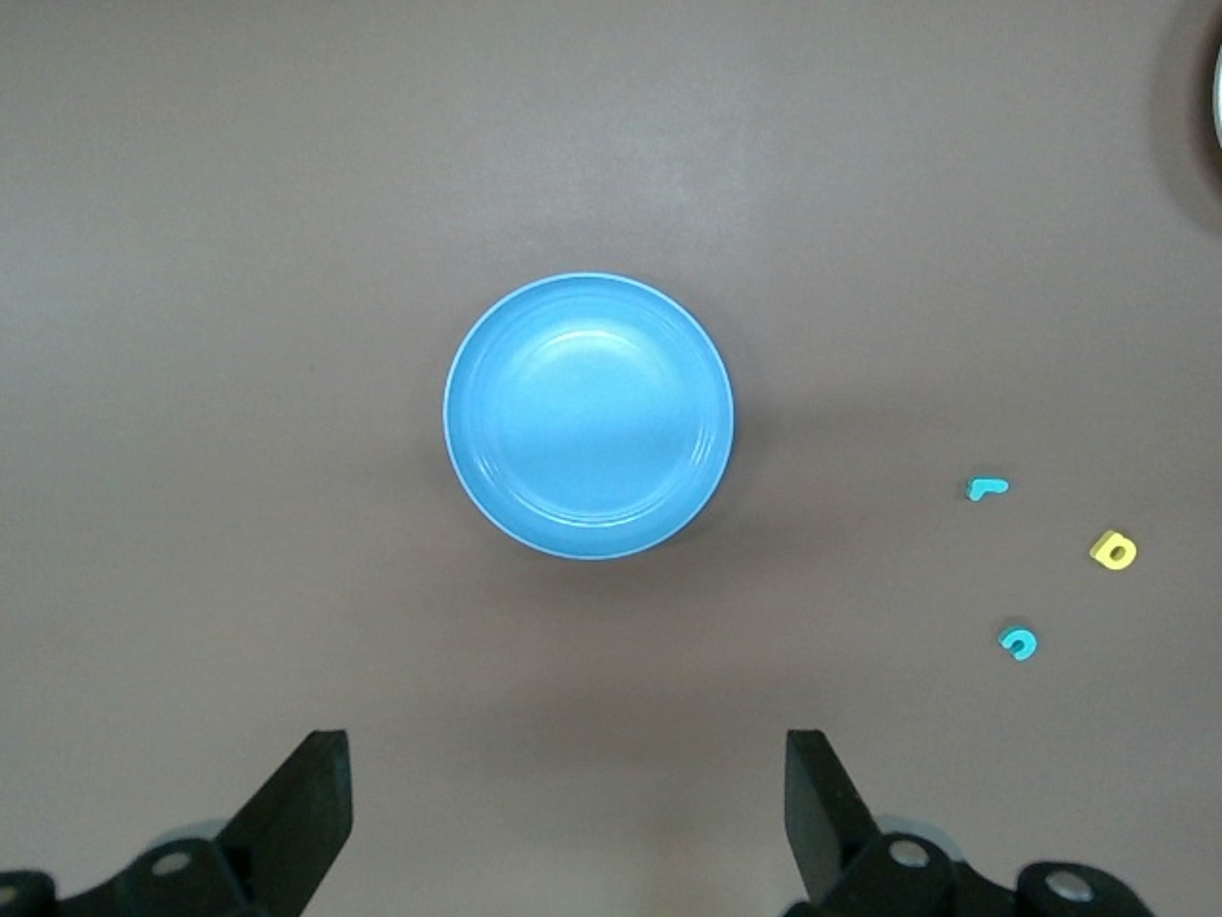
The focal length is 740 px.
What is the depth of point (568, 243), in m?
0.497
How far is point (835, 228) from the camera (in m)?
0.487
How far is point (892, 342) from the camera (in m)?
0.502
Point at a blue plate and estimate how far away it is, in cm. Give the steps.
Location: (587, 390)
Endpoints: (445, 416), (732, 416)
Apparent size = 732 - 445 = 287 px
Actual size ≈ 19.5 cm
Distance from the camera = focal length * actual size / apparent size = 740 * 19.5 / 287 = 50.3 cm
